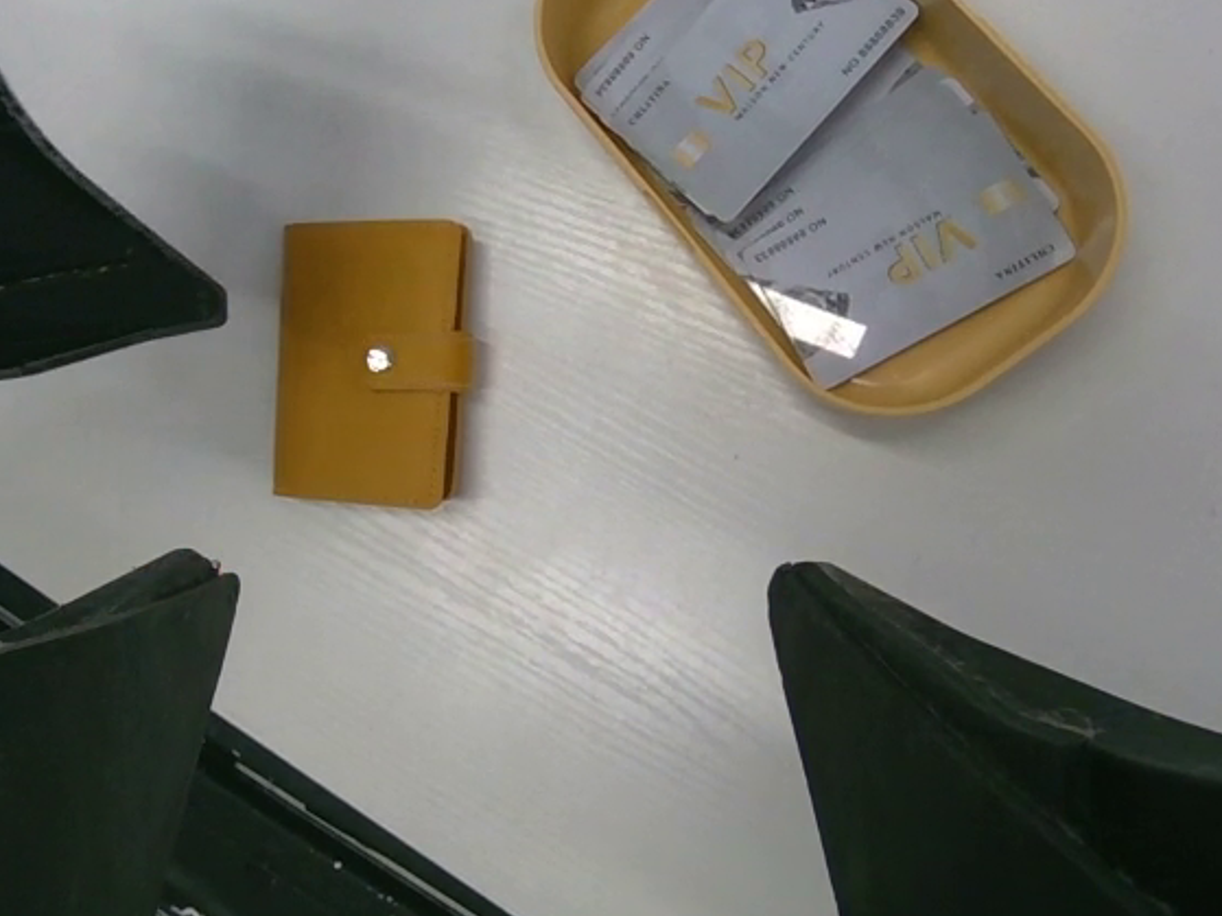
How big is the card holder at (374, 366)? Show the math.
True size ≈ 10.3 cm
Edge pixels: (370, 504), (382, 222)
Apparent size = sqrt((382 - 370)^2 + (504 - 222)^2) = 282 px
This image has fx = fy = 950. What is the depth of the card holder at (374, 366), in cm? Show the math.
Distance = focal length * true size / apparent size = 950 * 10.3 / 282 = 34.7 cm
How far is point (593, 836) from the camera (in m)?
0.336
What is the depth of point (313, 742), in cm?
37.1
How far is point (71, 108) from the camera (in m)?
0.411
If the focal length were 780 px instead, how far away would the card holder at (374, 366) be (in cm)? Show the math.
Distance = focal length * true size / apparent size = 780 * 10.3 / 282 = 28.5 cm
